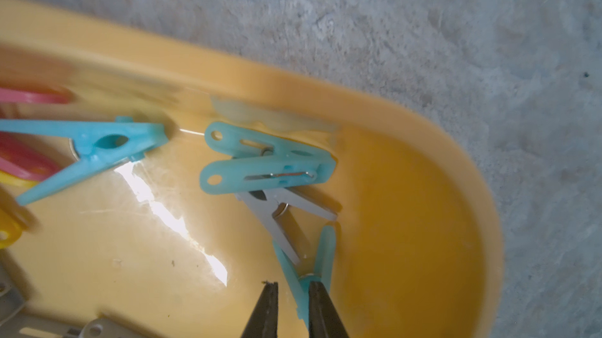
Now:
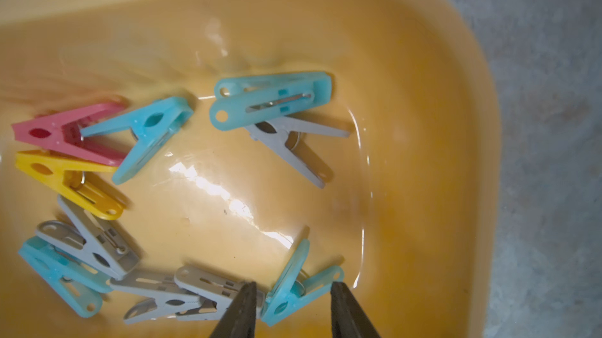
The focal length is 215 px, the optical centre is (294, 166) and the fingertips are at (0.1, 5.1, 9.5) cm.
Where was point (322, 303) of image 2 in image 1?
out of view
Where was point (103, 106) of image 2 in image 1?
[36, 96]
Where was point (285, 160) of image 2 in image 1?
[265, 228]
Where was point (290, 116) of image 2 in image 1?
[285, 188]
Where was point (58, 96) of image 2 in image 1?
out of view
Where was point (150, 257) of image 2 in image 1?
[44, 299]
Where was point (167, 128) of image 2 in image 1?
[127, 156]
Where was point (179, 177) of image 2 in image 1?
[124, 210]
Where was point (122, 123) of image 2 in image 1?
[62, 131]
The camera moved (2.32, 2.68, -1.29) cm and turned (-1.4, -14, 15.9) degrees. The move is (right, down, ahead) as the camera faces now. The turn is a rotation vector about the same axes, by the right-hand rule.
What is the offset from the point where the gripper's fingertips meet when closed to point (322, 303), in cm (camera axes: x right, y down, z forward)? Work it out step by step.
In image 1: out of view, so can't triangulate
Depth by eye ~ 14.0 cm
Right of the camera ~ 1.8 cm
Down from the camera ~ 8.3 cm
Offset = (right, down, depth) - fingertips = (1.8, 8.3, 14.0) - (0.1, 5.1, 9.5) = (1.7, 3.2, 4.5) cm
Would the fingertips close on that exact spot? no
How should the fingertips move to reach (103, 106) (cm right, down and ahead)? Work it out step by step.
In image 1: (36, 96)
Lens distortion: small
Corrected for the turn = (36, 96) rotated by (1.4, 14, -15.9) degrees = (129, 158)
Disparity in y = 158 - 106 = 52 px
Pixels from centre = 158 - 166 = -8 px
Depth = (focal length * move down - pixels from centre * move ahead) / disparity = (215 * 2.68 - (-8) * (-1.29)) / 52 = (576.2 - 10.32) / 52 = 565.88 / 52 = 10.9 cm
Right of the camera = (x - centre x) * depth / focal length = (103 - 294) * 10.9 / 215 = -9.7 cm
Down from the camera = (y - centre y) * depth / focal length = (106 - 166) * 10.9 / 215 = -3.0 cm
Offset = (right, down, depth) - fingertips = (-9.7, -3.0, 10.9) - (0.1, 5.1, 9.5) = (-9.8, -8.1, 1.4) cm
Would the fingertips close on that exact spot? no
